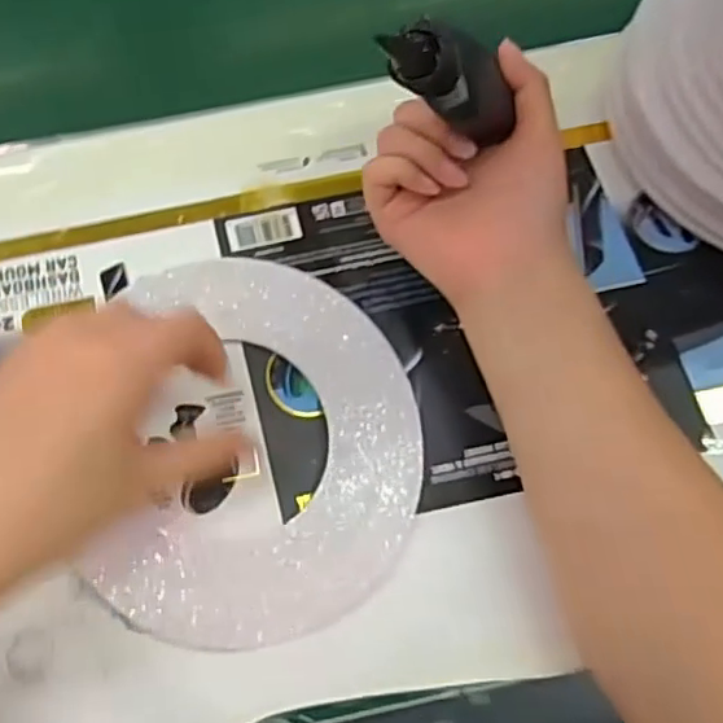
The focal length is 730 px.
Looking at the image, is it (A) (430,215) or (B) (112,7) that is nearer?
(A) (430,215)

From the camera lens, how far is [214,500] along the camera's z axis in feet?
1.262

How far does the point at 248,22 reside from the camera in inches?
30.07

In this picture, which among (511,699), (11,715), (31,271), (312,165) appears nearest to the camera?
(11,715)

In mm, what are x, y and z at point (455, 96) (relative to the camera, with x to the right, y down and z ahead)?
(39, -120, 330)

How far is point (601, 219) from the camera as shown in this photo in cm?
46.2

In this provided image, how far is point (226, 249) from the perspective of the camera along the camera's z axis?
0.418m

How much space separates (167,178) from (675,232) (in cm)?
29.7

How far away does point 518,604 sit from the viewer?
0.401 meters

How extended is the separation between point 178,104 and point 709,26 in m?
0.550

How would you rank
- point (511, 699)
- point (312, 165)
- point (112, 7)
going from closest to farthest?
point (312, 165)
point (511, 699)
point (112, 7)

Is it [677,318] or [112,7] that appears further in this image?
[112,7]

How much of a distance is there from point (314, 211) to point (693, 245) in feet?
0.702

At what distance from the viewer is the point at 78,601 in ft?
1.183

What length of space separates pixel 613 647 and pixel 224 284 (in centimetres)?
24.6

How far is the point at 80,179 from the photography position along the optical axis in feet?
1.329

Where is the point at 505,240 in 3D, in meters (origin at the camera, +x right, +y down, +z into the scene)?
(0.065, -0.061, 0.368)

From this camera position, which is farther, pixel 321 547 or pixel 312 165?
pixel 312 165

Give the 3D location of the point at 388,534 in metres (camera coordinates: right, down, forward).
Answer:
(0.008, 0.083, 0.389)

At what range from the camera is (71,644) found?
1.174 ft

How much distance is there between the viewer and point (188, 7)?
2.331 ft

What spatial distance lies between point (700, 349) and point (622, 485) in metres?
0.135

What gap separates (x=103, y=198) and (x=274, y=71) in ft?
1.591
